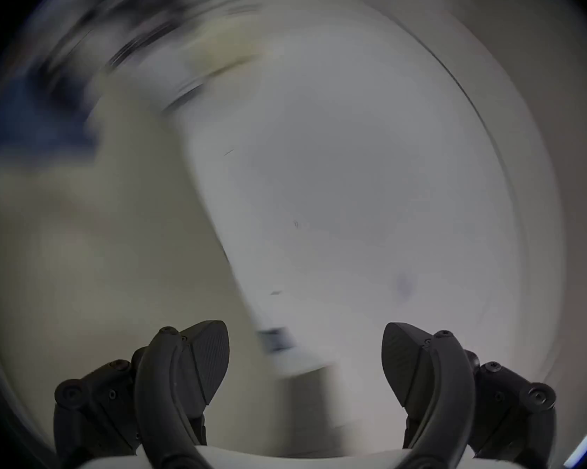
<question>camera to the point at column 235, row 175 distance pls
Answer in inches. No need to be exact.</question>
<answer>Approximately 47 inches.</answer>
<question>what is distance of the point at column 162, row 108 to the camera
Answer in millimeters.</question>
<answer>762 millimeters.</answer>
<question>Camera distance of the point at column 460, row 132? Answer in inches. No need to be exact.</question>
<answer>46 inches, roughly.</answer>
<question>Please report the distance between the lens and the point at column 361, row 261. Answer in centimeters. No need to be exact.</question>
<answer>That's 119 centimeters.</answer>
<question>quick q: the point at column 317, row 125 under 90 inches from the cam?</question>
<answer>yes</answer>
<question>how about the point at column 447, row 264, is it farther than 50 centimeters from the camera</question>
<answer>yes</answer>
